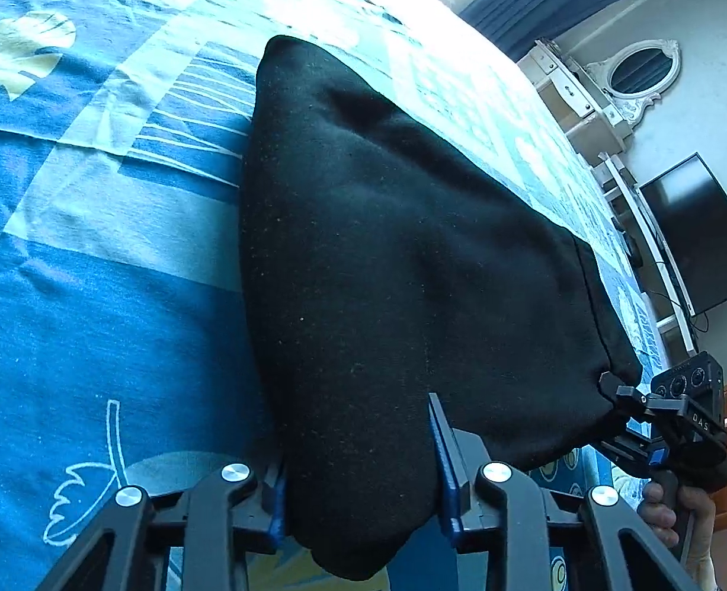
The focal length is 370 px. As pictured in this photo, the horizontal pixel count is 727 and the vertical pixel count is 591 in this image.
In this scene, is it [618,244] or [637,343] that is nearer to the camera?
[637,343]

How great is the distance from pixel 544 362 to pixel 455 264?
8.1cm

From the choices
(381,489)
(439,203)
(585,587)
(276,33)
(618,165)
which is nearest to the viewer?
(585,587)

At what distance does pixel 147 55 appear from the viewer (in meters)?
0.17

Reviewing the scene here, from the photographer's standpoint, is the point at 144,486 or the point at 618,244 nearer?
the point at 144,486

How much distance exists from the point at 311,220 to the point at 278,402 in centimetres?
5.9

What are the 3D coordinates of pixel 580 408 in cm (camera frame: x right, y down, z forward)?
(13.2, 6.7, 18.6)

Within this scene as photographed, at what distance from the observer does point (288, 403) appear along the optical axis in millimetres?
92

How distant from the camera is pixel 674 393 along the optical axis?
0.25 m

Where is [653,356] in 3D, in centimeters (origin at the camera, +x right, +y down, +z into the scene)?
(65.8, 12.9, 62.6)

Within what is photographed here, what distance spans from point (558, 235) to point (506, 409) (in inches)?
6.82

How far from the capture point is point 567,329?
0.22 meters

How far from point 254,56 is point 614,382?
14.14 inches

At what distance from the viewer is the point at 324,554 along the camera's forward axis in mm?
80

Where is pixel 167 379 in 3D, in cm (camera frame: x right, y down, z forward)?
(-6.8, 2.8, 11.2)

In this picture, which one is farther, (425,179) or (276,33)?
(276,33)

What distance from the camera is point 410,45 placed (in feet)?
1.54

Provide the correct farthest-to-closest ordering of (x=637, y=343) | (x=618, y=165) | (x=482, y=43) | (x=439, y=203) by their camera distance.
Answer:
(x=618, y=165) > (x=482, y=43) > (x=637, y=343) > (x=439, y=203)

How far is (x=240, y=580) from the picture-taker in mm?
50

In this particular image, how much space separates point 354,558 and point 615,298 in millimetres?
642

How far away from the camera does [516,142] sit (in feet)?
1.77

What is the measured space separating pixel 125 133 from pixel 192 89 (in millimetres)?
59

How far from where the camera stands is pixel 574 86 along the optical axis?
1.88 m
